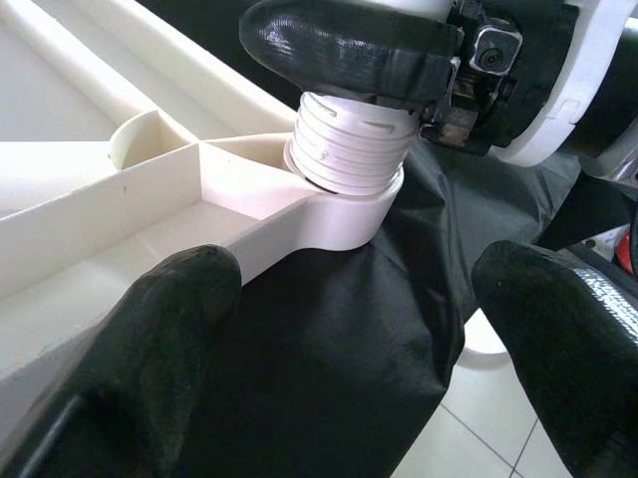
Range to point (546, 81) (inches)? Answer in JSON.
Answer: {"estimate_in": 4.2}
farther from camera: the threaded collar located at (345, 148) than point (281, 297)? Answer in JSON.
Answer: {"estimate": false}
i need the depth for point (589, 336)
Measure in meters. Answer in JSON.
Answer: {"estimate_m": 0.066}
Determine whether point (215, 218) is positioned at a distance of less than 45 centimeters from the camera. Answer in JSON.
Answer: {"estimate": true}
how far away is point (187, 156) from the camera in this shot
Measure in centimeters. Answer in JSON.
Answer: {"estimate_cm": 16.7}
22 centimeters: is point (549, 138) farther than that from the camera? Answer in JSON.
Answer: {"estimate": false}
